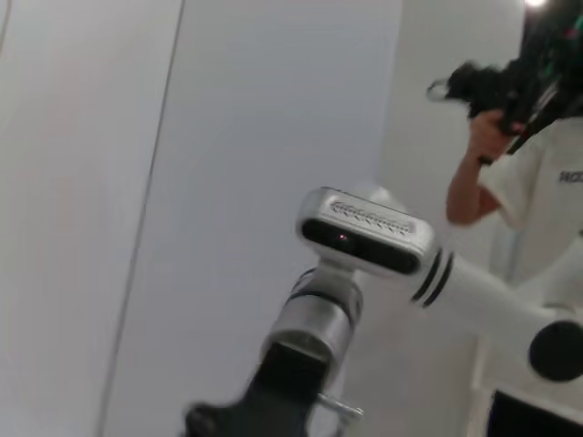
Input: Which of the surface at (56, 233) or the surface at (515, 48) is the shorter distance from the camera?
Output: The surface at (56, 233)
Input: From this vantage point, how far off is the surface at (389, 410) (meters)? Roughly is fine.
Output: Approx. 1.8 metres
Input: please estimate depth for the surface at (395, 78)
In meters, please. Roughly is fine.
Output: Approx. 2.0 metres
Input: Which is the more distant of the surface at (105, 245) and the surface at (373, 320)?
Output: The surface at (373, 320)
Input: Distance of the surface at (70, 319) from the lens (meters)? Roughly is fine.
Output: Approx. 0.8 metres
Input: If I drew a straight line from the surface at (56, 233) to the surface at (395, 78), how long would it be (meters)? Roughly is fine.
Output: Approx. 1.6 metres
